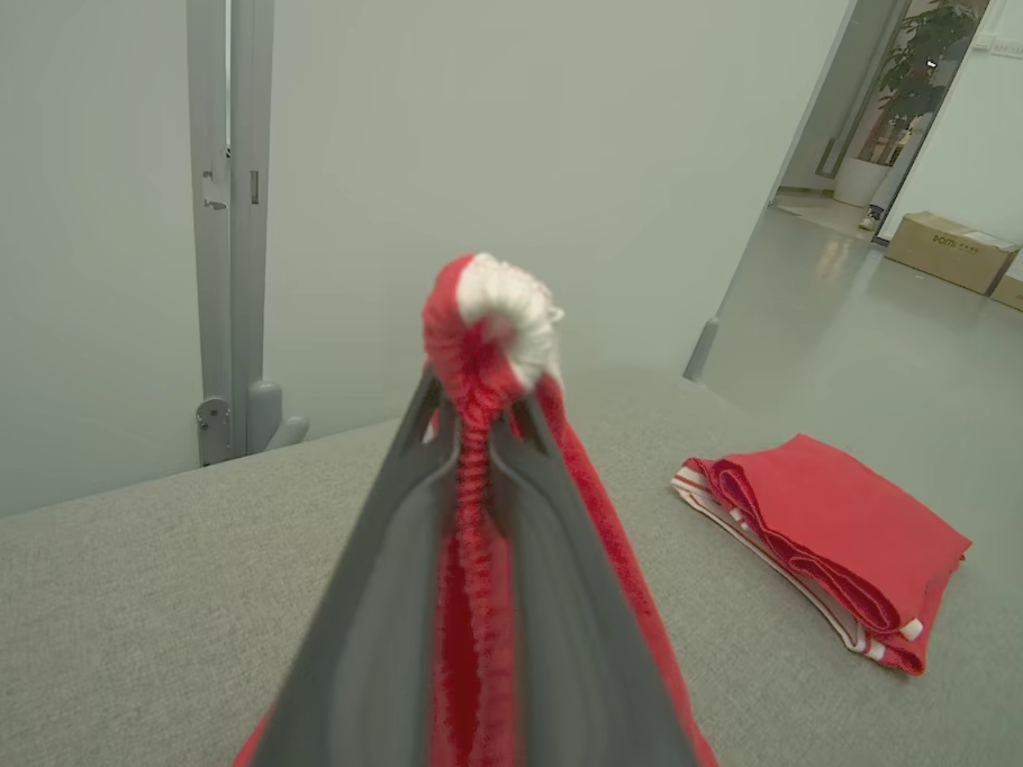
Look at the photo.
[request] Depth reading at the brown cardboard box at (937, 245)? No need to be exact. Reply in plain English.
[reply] Depth: 2.9 metres.
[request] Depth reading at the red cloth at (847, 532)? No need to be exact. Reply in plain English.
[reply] Depth: 0.4 metres.
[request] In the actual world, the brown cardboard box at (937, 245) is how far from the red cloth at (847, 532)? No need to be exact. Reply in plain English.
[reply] I'd say 3.5 metres.
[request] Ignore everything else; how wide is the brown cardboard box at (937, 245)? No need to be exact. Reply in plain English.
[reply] Just about 0.3 metres.
